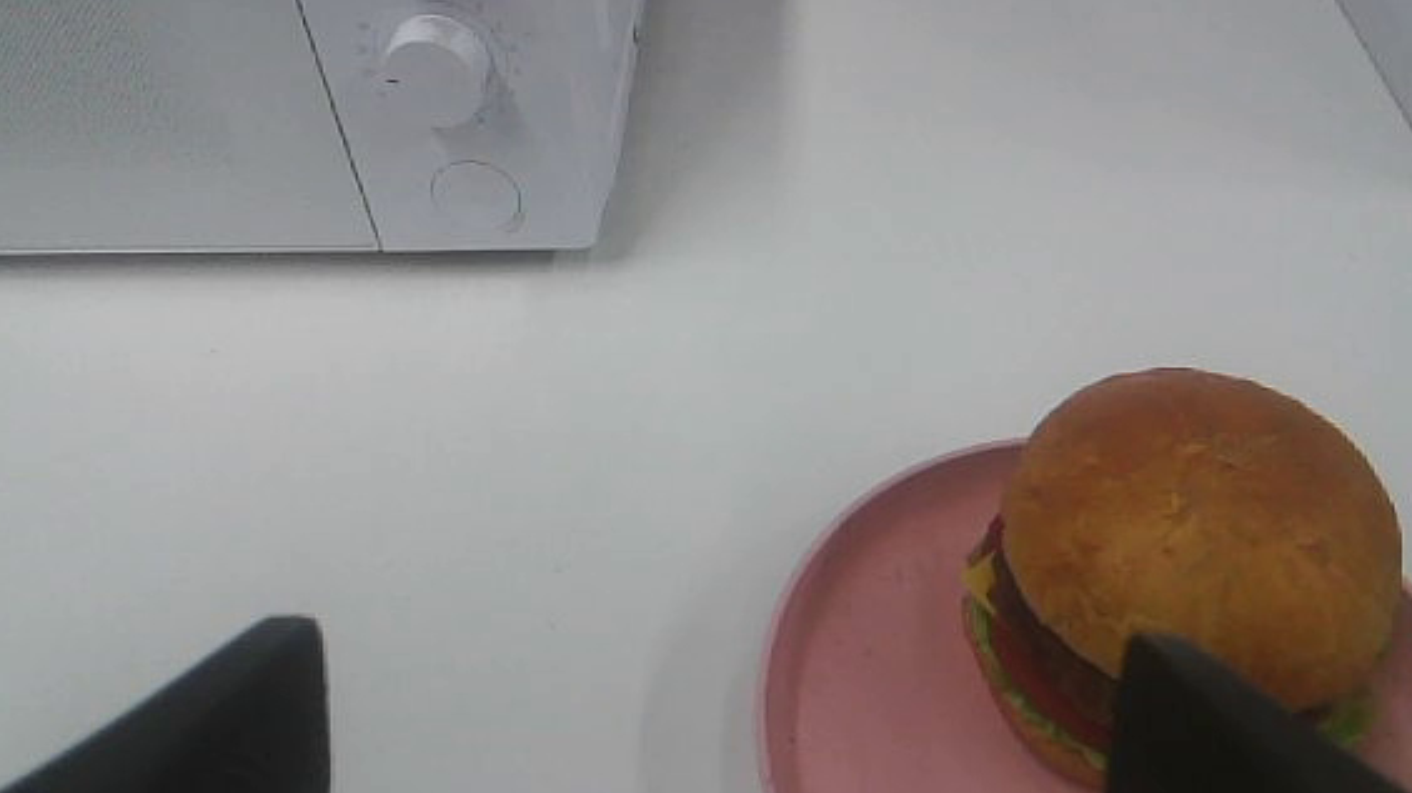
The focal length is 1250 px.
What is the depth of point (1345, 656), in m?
0.29
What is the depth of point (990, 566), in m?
0.36
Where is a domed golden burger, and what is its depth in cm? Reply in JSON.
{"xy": [1195, 536], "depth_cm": 29.9}
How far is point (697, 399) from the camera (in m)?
0.47
